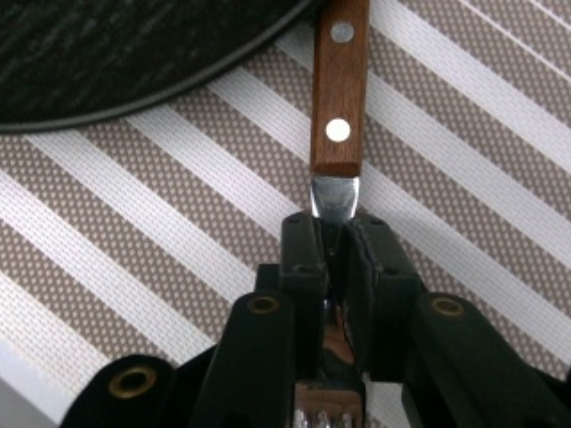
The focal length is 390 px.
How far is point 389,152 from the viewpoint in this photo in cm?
11.5

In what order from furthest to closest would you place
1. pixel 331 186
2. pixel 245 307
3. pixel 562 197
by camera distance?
pixel 562 197 → pixel 331 186 → pixel 245 307

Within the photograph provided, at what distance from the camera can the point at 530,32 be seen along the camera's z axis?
11.6 cm

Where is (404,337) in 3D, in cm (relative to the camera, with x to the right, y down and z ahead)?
(2.2, 2.3, 7.0)

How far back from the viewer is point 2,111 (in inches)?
3.72

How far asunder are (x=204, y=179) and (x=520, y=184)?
94 millimetres

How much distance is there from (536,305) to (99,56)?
0.456 feet

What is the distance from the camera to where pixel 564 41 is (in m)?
0.116

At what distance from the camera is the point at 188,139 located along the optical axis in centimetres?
11.7

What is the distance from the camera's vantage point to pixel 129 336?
0.114 metres

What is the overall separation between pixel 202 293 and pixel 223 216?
23 mm

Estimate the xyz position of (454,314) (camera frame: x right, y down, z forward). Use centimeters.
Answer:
(2.8, 1.7, 6.3)

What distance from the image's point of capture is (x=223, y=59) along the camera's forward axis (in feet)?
0.306

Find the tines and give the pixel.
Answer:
(325,419)

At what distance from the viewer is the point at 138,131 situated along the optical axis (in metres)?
0.117

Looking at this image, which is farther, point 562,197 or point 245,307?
point 562,197

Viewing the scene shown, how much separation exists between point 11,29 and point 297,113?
8.0cm

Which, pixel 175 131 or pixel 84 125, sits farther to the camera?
pixel 175 131
